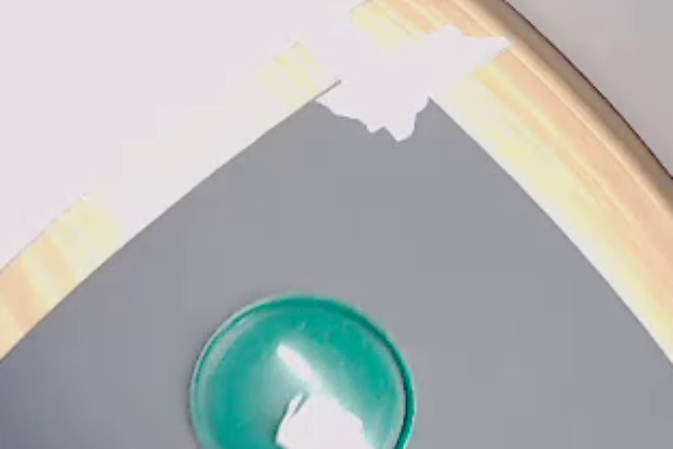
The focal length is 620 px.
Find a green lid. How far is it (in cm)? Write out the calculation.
Location: (303, 400)
Endpoints: (190, 400), (413, 400)
Apparent size = 413 - 190 = 223 px
Actual size: about 8.8 cm
Distance = focal length * actual size / apparent size = 620 * 8.8 / 223 = 24.5 cm
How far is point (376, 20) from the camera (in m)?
0.308
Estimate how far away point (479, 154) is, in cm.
29.2
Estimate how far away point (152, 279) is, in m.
0.243
